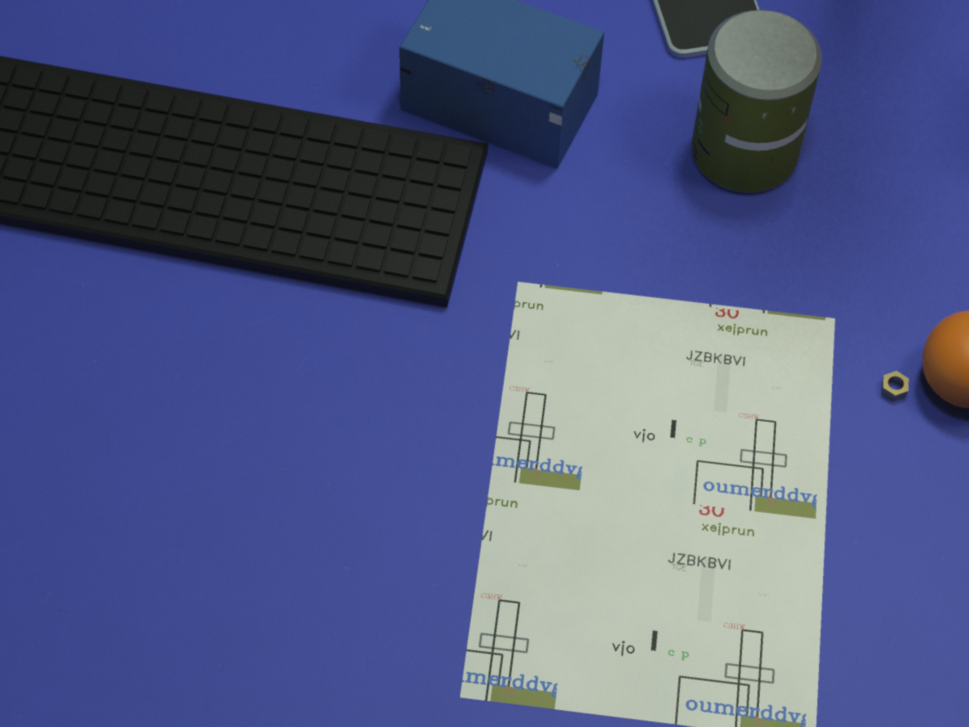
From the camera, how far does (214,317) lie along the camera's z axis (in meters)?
1.41

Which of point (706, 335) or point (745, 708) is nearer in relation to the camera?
point (745, 708)

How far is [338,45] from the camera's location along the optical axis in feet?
5.01

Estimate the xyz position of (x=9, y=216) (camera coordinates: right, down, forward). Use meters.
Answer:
(-0.315, -0.097, 1.431)

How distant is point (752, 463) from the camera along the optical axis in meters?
1.36

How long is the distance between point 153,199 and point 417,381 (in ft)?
0.72

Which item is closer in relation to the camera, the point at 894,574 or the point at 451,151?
the point at 894,574

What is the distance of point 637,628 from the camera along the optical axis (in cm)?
129.8

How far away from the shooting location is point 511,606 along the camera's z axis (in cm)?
130.4

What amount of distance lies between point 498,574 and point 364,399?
150 mm

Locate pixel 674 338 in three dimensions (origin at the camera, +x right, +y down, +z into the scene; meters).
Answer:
(0.124, -0.017, 1.407)

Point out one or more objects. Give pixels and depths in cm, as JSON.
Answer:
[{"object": "can", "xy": [755, 100], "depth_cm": 138.0}, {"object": "box", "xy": [501, 73], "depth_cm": 143.0}]

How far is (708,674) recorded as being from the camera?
1284 millimetres

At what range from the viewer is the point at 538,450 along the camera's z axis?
53.57 inches

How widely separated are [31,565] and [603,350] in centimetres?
38.7

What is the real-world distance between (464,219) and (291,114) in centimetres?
14.7

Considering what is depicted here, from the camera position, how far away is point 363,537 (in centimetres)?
132.6

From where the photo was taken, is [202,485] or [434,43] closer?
[202,485]
